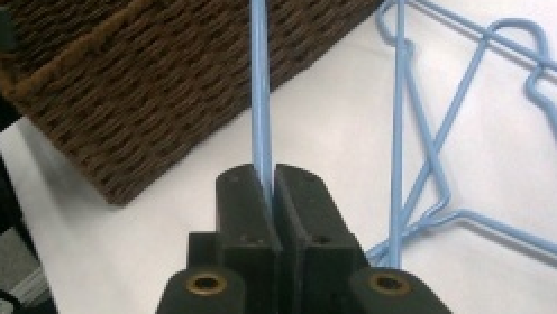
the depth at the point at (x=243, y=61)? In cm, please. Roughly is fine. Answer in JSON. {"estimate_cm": 37}
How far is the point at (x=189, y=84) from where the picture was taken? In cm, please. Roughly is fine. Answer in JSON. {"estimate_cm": 35}
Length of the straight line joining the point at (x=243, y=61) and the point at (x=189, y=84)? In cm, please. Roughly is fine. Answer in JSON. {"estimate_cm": 4}
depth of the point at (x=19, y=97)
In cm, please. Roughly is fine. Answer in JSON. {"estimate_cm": 29}
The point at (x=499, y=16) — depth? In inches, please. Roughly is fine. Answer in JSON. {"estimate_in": 14}
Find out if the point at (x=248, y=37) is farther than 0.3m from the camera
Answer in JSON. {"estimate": true}
